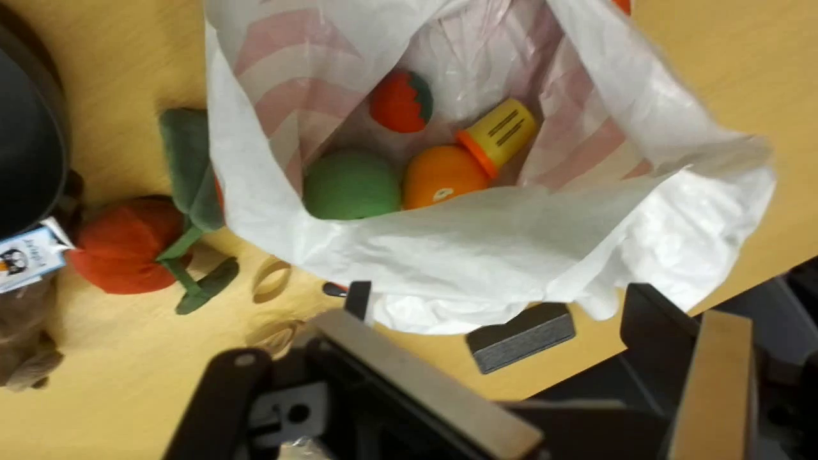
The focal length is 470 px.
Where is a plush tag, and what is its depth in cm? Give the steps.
Pixel: (31, 255)
Edge pixels: (19, 234), (40, 277)
Apparent size = sqrt((40 - 19)^2 + (277 - 234)^2) = 48 px
Actual size ≈ 3.3 cm
Depth = focal length * actual size / apparent size = 470 * 3.3 / 48 = 32.3 cm
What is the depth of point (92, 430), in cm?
54.7
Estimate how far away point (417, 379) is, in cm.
9.2
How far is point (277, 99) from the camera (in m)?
0.34
